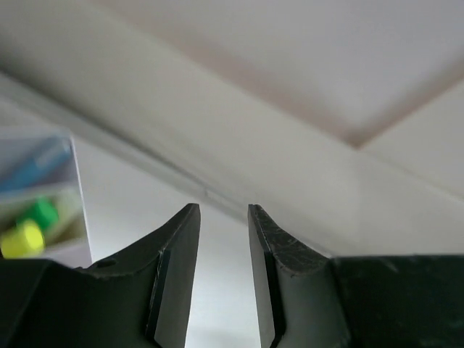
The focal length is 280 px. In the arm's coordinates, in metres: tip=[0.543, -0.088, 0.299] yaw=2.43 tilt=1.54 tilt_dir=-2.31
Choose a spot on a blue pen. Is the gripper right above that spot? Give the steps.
Blue pen: at (55, 151)
Where the gripper would land: (63, 302)
Offset right in the picture ≈ -0.075 m
Offset up in the picture ≈ 0.102 m
Picture right, in the arm's axes = (cos(yaw), sin(yaw)) = (cos(2.43), sin(2.43)) = (-0.757, 0.653)
Picture up, in the arm's axes = (-sin(yaw), cos(yaw)) = (-0.653, -0.757)
Move = offset right × picture right + offset up × picture up = -0.075 × (-0.757, 0.653) + 0.102 × (-0.653, -0.757) = (-0.010, -0.126) m
New position = tip + move = (0.543, -0.088) + (-0.010, -0.126) = (0.533, -0.214) m
Distance to move = √((-0.010)² + (-0.126)²) = 0.126 m
Lined up (within 0.02 m)? 0.126 ≥ 0.02, so no
